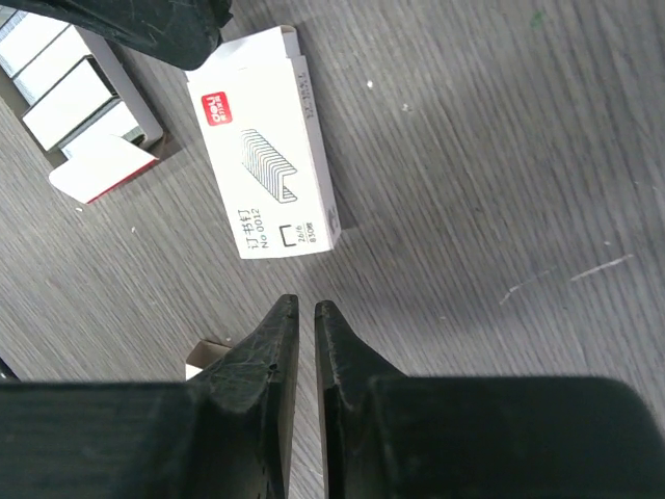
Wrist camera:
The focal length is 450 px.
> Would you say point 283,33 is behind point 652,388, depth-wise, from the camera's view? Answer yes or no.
No
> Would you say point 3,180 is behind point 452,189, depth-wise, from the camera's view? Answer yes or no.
Yes
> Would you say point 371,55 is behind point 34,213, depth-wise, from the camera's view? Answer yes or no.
No
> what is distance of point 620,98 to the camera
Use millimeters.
114
